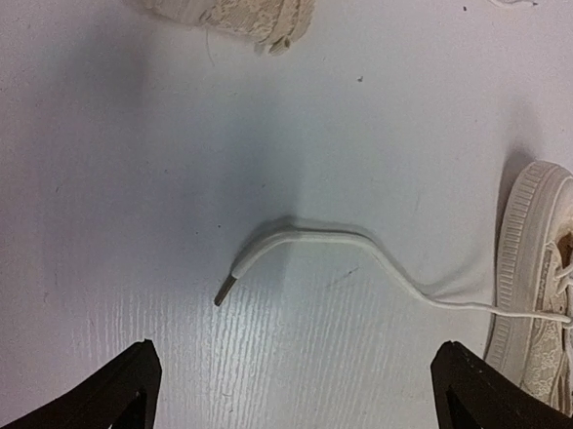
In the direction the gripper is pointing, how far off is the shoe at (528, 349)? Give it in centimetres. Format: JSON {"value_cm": 7.0}
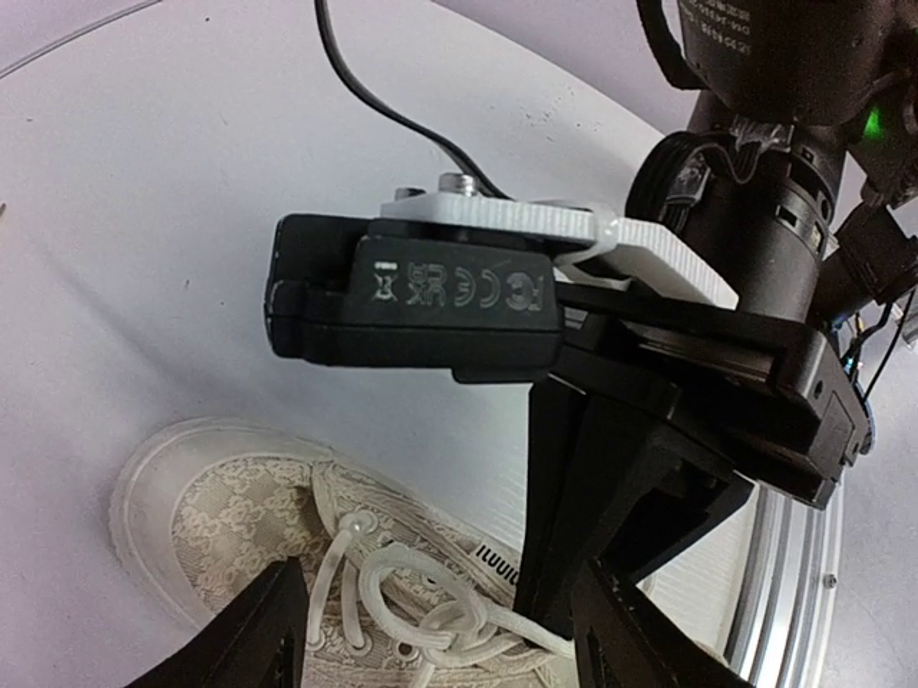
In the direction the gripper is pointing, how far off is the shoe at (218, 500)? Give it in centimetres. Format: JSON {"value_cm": 4.8}
